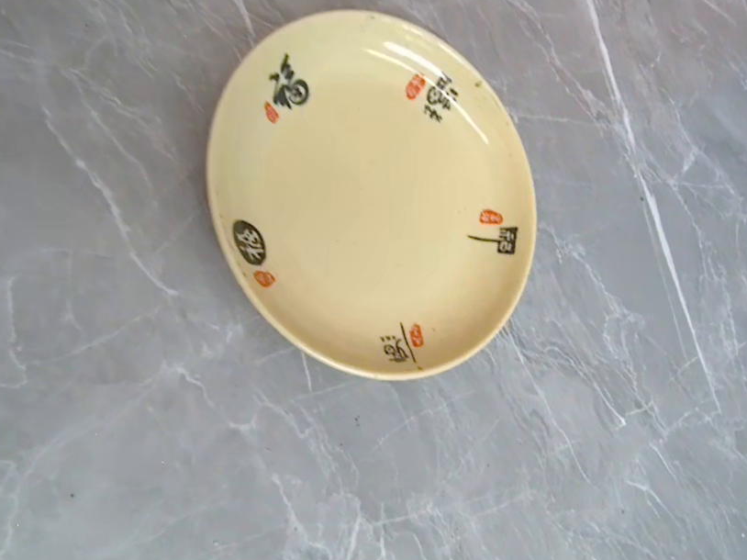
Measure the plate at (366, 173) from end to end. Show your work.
True size ~ 15.2 cm
Endpoints: (301, 19), (441, 370)
Size in the image = sqrt((441 - 301)**2 + (370 - 19)**2) = 378 px
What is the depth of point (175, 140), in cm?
25.9
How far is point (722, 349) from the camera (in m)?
0.359
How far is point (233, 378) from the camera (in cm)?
25.5
